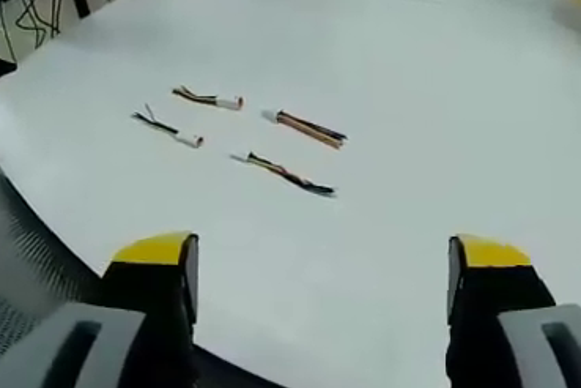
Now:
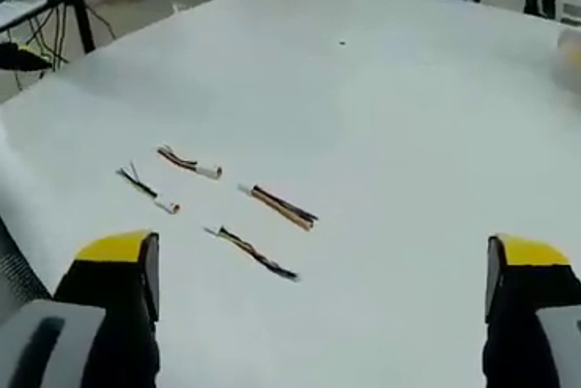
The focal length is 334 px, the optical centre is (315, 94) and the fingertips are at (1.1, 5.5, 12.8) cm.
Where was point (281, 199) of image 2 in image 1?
[307, 121]
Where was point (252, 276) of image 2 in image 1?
[286, 197]
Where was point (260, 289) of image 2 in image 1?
[297, 209]
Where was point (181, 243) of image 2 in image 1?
[209, 172]
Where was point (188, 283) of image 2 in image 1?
[220, 212]
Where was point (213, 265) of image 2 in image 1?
[244, 190]
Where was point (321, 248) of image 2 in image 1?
[354, 164]
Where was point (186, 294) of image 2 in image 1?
[218, 222]
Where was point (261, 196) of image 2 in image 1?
[287, 120]
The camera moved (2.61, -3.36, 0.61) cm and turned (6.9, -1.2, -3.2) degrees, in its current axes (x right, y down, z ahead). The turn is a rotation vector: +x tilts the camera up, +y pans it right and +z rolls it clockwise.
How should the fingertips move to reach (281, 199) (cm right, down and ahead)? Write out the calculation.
Match in image 1: (307, 121)
Lens distortion: too large to triangulate
Depth ≈ 29.3 cm
Right of the camera ≈ -3.1 cm
Down from the camera ≈ 9.5 cm
Offset = (right, down, depth) − fingertips = (-3.1, 9.5, 29.3) − (1.1, 5.5, 12.8) = (-4.2, 4.0, 16.5) cm
If I closed now, would that point be between the fingertips? no
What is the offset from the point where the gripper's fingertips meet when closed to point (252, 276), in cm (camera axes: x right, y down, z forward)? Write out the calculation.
Match in image 1: (286, 197)
Lens distortion: too large to triangulate
Depth ≈ 22.1 cm
Right of the camera ≈ -4.7 cm
Down from the camera ≈ 13.7 cm
Offset = (right, down, depth) − fingertips = (-4.7, 13.7, 22.1) − (1.1, 5.5, 12.8) = (-5.8, 8.2, 9.3) cm
If I closed now, would that point be between the fingertips? no
